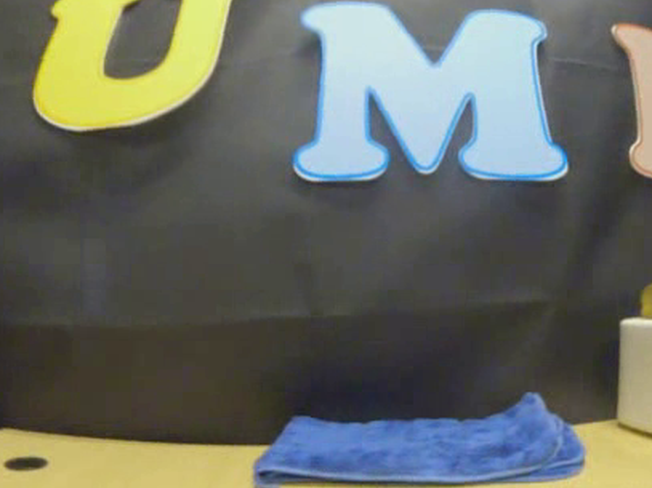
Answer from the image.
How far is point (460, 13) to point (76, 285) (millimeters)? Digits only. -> 722
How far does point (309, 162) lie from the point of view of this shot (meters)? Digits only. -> 0.668
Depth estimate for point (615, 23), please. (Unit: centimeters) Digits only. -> 71.7
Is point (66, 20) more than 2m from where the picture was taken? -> no
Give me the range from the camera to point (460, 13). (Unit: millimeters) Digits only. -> 713
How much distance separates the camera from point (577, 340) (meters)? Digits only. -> 0.634
